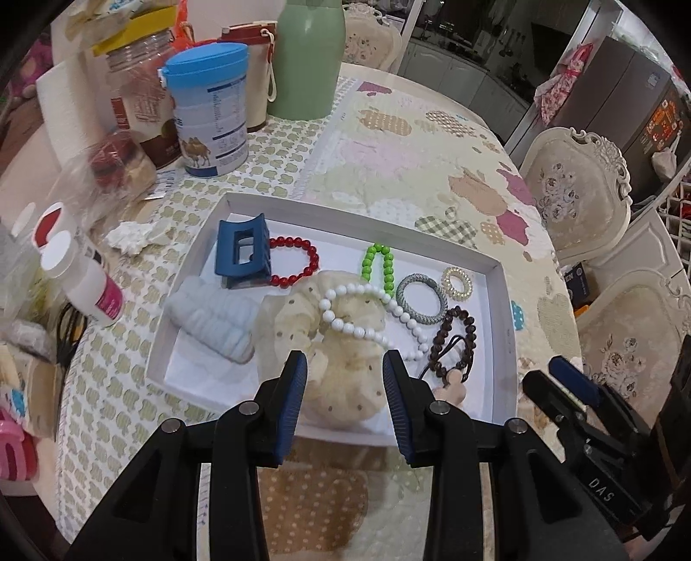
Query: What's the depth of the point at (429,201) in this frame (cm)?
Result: around 35.8 cm
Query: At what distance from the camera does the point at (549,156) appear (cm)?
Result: around 61.7 cm
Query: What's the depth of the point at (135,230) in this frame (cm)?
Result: around 21.9 cm
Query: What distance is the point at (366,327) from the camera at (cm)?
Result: around 21.8 cm
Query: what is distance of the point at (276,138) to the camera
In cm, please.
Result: around 36.3 cm
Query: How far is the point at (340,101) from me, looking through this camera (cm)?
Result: around 46.5 cm
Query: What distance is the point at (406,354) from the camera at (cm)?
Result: around 24.3 cm
